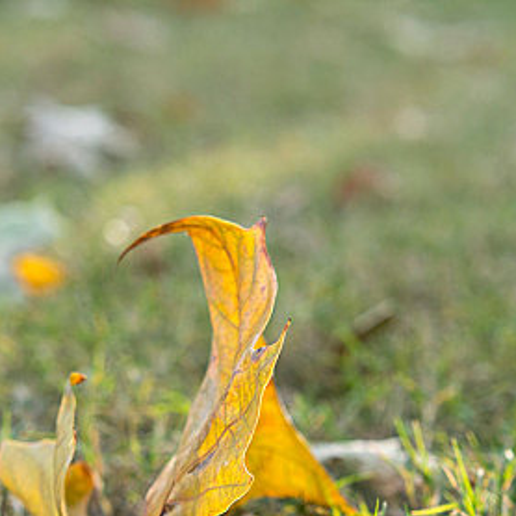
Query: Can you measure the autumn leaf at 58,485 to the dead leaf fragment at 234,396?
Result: 2.6in
